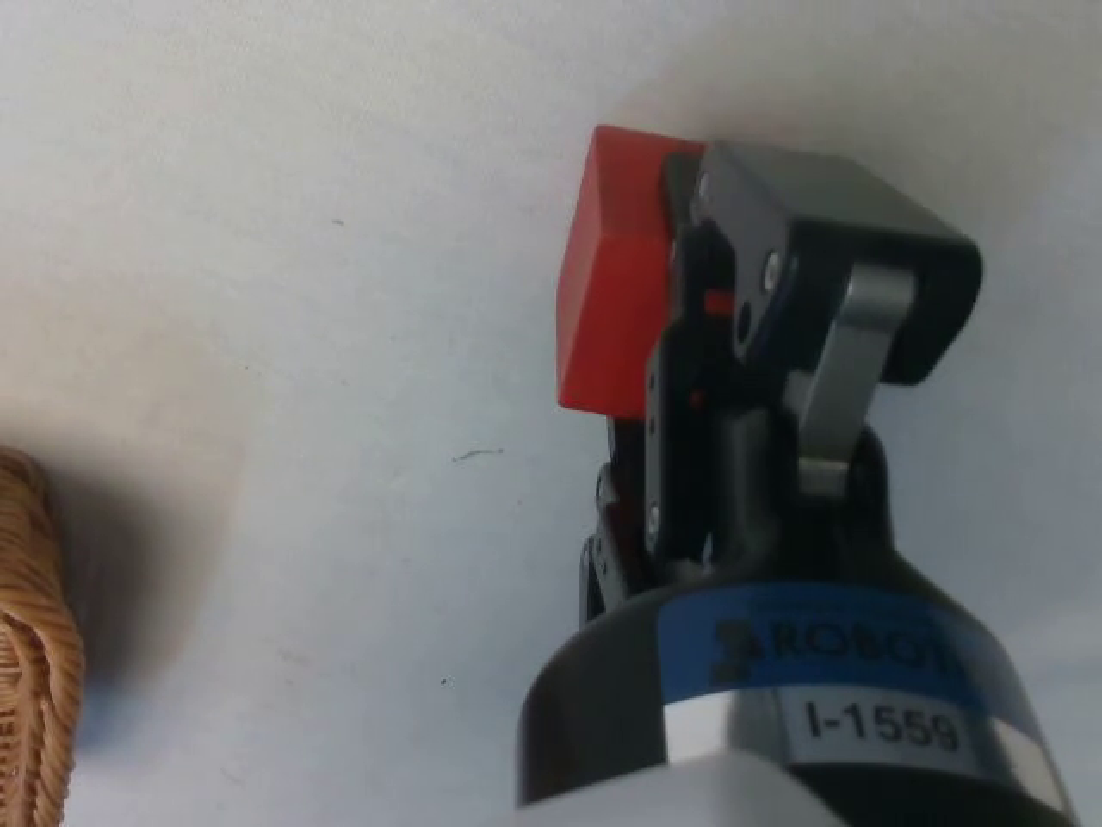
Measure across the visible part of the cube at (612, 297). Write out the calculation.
True size ≈ 6.7 cm
Opposite edges: (587, 411), (649, 133)
Size in pixels = √((649 − 587)² + (411 − 133)²) = 285 px
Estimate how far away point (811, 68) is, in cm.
24.2
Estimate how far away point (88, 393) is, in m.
0.310
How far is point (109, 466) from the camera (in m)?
0.331
